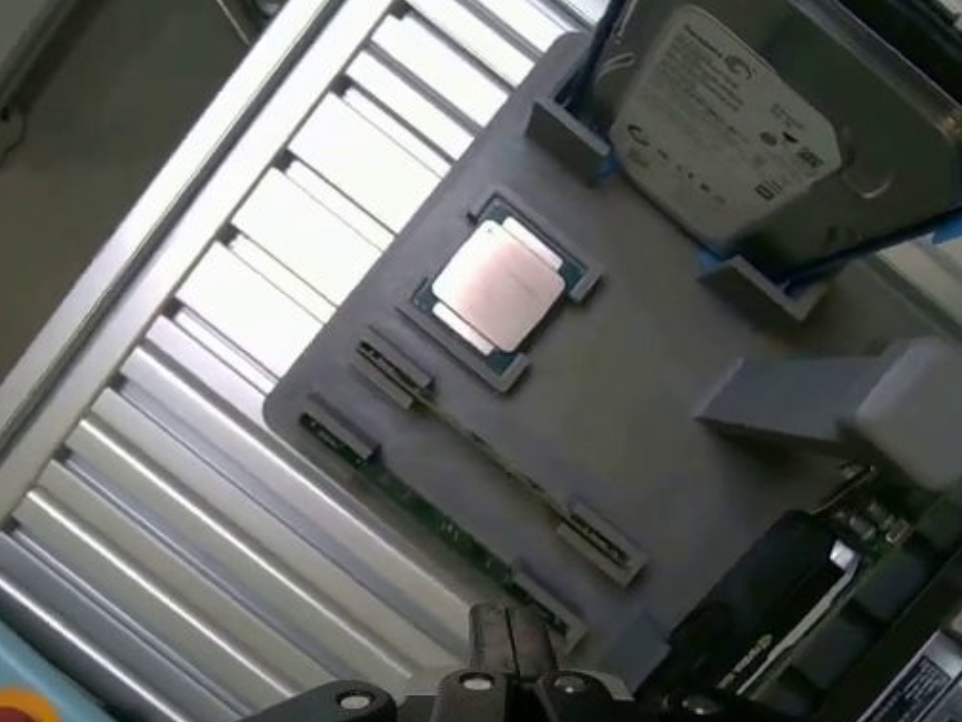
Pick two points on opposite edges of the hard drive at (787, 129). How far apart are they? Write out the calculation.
True size ≈ 9.8 cm
Opposite edges: (629, 1), (909, 227)
Size in pixels = sqrt((909 - 629)^2 + (227 - 1)^2) = 360 px
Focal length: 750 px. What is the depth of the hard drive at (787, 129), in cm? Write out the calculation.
Depth = focal length * true size / size in pixels = 750 * 9.8 / 360 = 20.4 cm
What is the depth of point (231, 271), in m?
0.32
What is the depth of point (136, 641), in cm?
33.3
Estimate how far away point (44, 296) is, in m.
1.19
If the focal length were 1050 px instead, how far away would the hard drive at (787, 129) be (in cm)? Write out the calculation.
Depth = focal length * true size / size in pixels = 1050 * 9.8 / 360 = 28.6 cm
